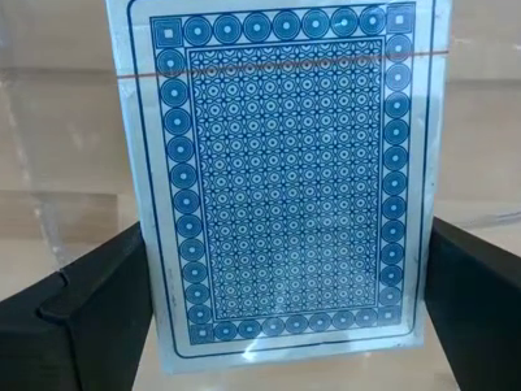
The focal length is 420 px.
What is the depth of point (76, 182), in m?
0.171
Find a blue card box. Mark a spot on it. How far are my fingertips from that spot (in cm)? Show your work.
Where the fingertips would meet: at (289, 234), depth ~ 11.0 cm
Blue card box: at (283, 164), depth ~ 8.3 cm
Ahead = object depth - fingertip depth = 8.3 - 11.0 = -2.7 cm
Right of the fingertips ~ -0.4 cm
Down from the fingertips ~ -1.8 cm
Total distance = sqrt(ahead**2 + right**2 + down**2) = sqrt((-2.7)**2 + (-0.4)**2 + (-1.8)**2) = 3.3 cm
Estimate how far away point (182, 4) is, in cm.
7.3
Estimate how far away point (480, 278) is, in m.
0.077
